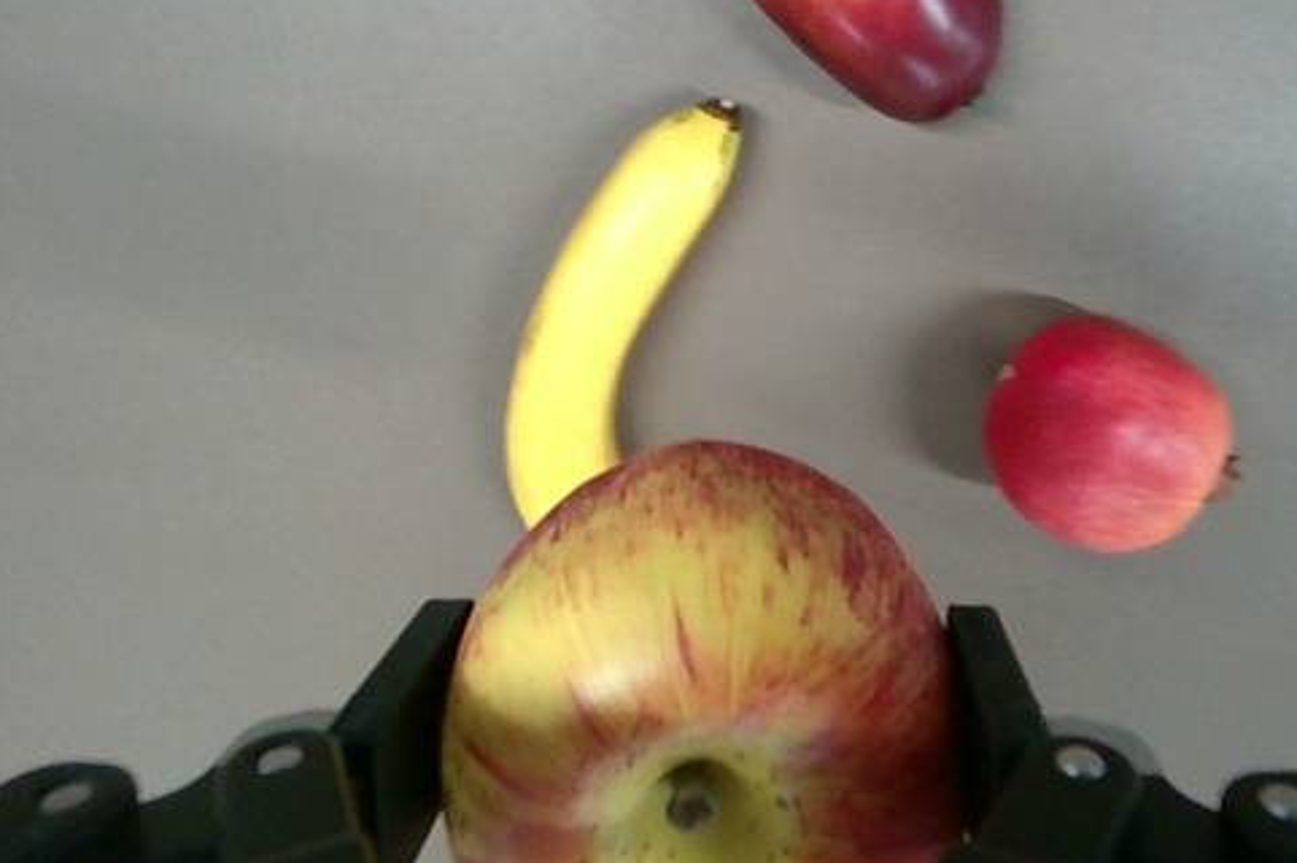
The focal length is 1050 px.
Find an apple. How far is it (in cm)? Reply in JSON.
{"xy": [699, 691], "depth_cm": 12.1}
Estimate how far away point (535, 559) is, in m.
0.134
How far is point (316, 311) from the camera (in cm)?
39.1
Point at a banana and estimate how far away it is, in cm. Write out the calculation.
Position in the image: (610, 314)
Edge pixels: (520, 519), (688, 106)
Size in pixels = sqrt((688 - 520)**2 + (519 - 106)**2) = 446 px
True size ~ 15.8 cm
Distance = focal length * true size / size in pixels = 1050 * 15.8 / 446 = 37.2 cm
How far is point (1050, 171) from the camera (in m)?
0.375
